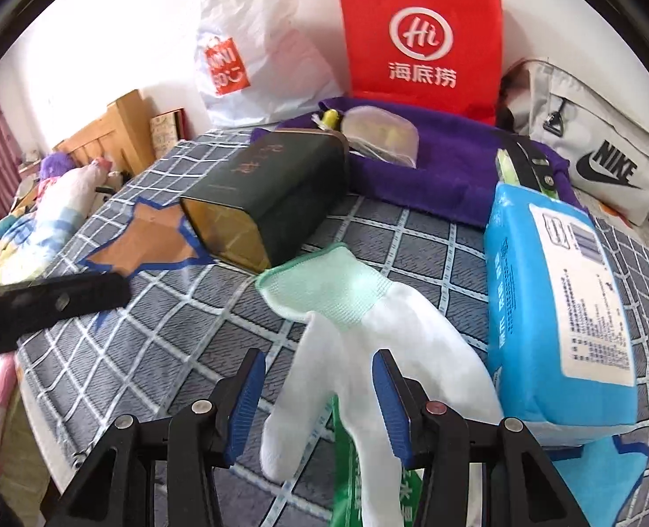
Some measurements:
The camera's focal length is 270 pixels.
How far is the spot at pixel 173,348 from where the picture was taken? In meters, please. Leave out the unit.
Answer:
0.152
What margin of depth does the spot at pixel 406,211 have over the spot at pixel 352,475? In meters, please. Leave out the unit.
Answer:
0.127
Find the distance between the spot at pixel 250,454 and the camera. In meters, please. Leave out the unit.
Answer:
0.109
